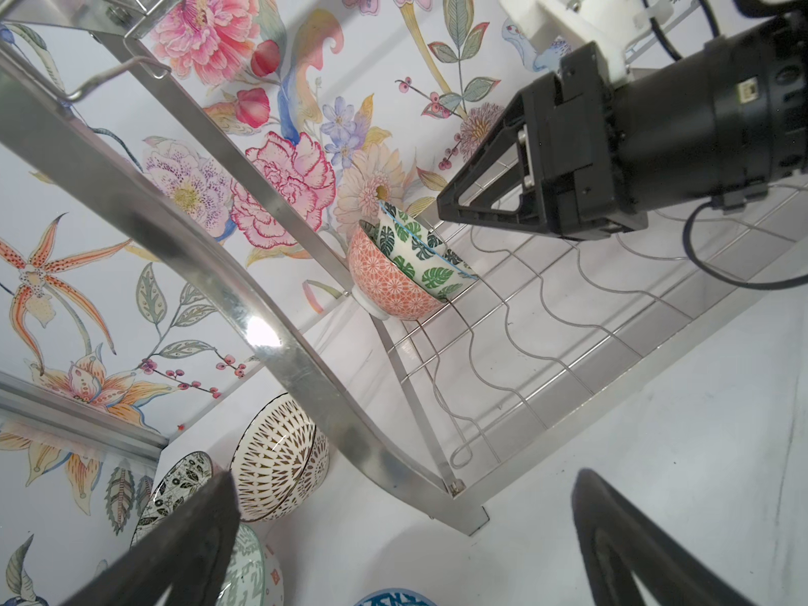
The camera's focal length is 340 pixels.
please estimate depth for the orange lattice-patterned bowl at (391, 288)
(in centimeters) Just the number.

30.1

What lateral correction lines the TCP up with the orange lattice-patterned bowl at (391, 288)? (in centimeters)

left 1.0

